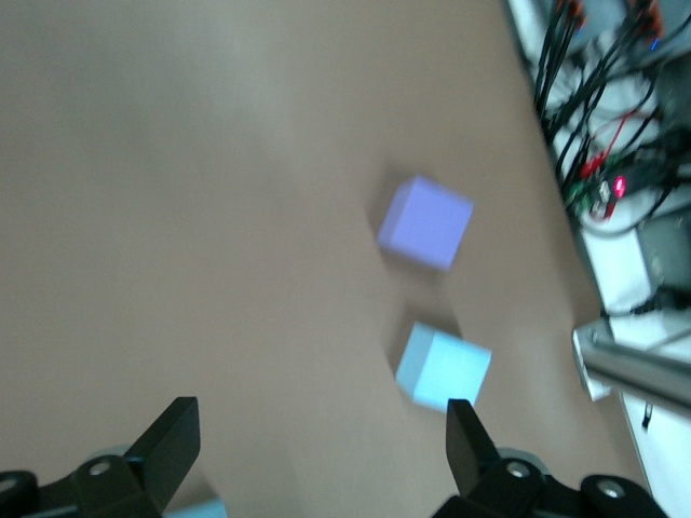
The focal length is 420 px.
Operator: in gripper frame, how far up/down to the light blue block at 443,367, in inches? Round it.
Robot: 2 inches down
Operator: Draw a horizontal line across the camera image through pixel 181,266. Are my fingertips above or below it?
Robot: below
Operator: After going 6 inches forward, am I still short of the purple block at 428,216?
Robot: yes
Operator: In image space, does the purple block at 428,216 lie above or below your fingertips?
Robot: above
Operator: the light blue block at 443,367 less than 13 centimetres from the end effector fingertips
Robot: no
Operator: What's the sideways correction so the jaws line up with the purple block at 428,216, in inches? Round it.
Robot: 3 inches to the right
